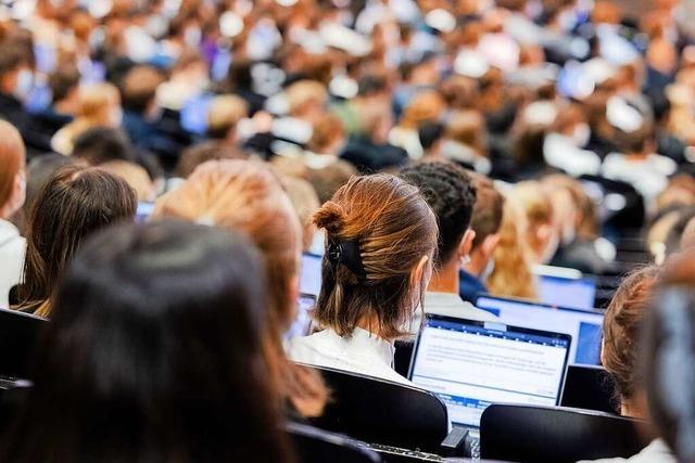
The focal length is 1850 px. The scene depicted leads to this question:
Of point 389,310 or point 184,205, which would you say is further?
point 389,310

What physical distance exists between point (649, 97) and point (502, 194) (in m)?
12.1

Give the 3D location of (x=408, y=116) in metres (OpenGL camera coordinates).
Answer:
(0.46, 0.87, -13.95)

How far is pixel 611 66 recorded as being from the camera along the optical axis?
20.0m

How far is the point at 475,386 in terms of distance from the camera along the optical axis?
15.2ft

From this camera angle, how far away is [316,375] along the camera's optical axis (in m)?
2.99

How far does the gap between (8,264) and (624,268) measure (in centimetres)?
361

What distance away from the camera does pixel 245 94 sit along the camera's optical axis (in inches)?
609

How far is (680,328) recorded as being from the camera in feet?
6.38

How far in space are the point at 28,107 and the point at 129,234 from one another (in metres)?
10.7

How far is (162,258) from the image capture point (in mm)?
1991

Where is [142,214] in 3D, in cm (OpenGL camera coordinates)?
(-70, 6, -635)

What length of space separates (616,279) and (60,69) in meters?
6.21

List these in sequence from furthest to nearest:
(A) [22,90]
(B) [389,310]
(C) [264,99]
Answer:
1. (C) [264,99]
2. (A) [22,90]
3. (B) [389,310]

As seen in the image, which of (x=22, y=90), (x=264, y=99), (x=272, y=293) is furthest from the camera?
(x=264, y=99)

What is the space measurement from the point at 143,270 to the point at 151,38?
55.1 feet

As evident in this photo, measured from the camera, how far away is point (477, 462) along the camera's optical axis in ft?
8.96

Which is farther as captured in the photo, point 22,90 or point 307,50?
point 307,50

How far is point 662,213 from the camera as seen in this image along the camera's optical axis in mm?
8996

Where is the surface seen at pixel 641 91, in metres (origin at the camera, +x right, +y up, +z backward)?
(3.03, 1.45, -19.09)

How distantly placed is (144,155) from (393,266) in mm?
5287

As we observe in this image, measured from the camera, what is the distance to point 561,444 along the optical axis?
3.38 metres

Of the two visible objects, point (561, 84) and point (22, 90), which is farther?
point (561, 84)
